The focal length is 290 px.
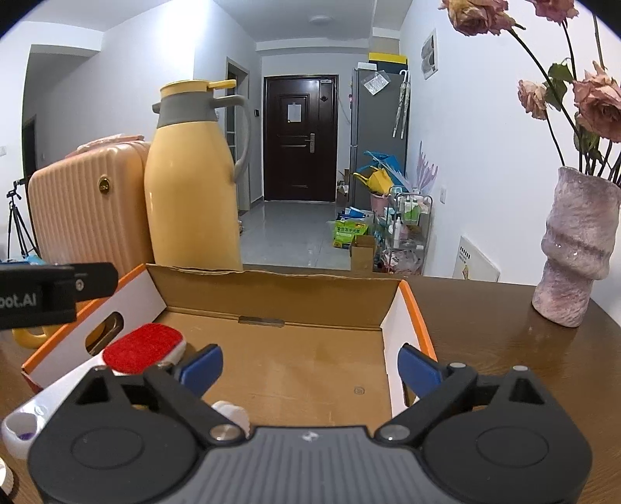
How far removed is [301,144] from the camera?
13.719 ft

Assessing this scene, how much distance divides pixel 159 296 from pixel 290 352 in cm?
20.0

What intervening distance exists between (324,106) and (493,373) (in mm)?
4577

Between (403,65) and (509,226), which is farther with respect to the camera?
(403,65)

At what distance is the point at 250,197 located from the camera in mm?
4103

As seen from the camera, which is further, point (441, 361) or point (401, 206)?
point (401, 206)

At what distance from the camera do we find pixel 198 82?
0.985 feet

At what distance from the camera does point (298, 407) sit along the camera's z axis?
0.240 meters

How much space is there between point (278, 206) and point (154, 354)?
14.193 feet

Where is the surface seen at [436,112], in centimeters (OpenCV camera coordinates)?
(84.8, -113.5, 157.6)

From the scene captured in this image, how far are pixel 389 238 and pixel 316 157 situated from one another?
275.6 centimetres

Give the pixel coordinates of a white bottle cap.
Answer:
(229, 413)

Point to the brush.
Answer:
[141,349]

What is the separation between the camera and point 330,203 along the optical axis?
443.1 cm

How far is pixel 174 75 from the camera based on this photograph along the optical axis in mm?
1988

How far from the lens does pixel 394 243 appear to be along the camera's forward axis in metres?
1.944

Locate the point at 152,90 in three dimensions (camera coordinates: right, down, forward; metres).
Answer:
(-1.548, -1.857, 2.053)

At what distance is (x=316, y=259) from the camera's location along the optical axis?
254.8 centimetres

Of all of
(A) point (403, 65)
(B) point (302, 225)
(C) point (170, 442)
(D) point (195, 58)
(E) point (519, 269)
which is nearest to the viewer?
(C) point (170, 442)
